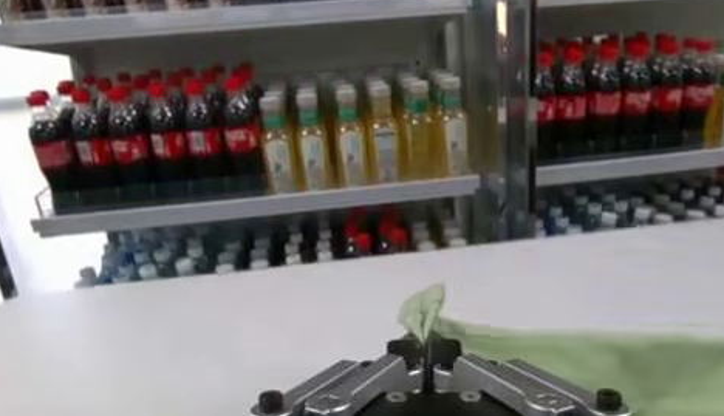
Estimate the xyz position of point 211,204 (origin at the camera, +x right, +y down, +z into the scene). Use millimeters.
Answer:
(-292, -5, 1013)

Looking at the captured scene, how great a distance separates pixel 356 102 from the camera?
1049 millimetres

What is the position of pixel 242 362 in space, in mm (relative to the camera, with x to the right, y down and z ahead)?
(-87, 112, 372)

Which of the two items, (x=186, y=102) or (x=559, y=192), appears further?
(x=559, y=192)

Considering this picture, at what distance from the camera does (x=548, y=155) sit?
1.07m

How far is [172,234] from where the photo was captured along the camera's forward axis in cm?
122.2

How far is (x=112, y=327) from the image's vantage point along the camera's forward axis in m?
0.44

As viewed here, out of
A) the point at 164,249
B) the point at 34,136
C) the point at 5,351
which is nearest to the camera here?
the point at 5,351

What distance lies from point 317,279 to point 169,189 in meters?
0.65

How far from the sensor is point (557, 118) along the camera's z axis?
1045 mm

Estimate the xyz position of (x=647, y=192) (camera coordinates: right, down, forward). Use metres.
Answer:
(0.740, -0.040, 1.279)

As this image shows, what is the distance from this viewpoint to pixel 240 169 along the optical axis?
1033mm

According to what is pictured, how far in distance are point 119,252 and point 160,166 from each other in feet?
1.06

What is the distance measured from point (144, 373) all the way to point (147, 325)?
2.82 inches

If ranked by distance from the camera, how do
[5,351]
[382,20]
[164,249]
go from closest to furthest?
[5,351], [164,249], [382,20]

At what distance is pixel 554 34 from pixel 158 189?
1.03 m

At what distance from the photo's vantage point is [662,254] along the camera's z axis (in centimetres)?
47.0

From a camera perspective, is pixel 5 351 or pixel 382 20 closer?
pixel 5 351

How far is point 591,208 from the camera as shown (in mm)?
1160

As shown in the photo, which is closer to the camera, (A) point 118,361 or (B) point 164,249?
(A) point 118,361

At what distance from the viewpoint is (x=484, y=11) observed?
0.94 m

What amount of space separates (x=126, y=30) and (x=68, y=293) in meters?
0.61

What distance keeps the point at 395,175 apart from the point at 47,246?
3.730 feet
